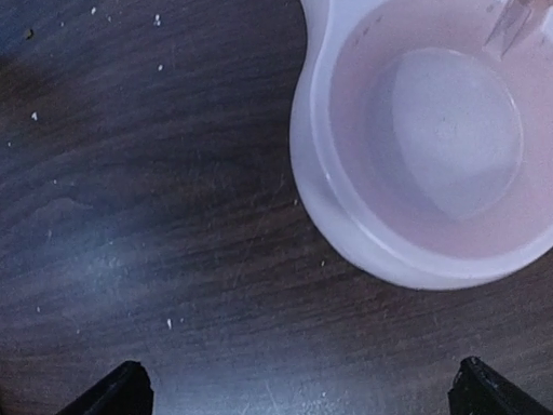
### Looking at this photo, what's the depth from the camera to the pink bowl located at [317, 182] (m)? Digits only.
0.148

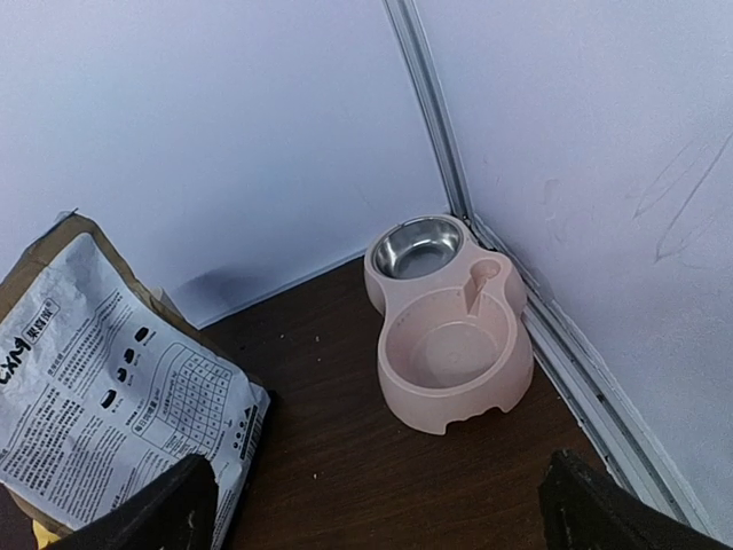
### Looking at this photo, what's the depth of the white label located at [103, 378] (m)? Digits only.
0.252

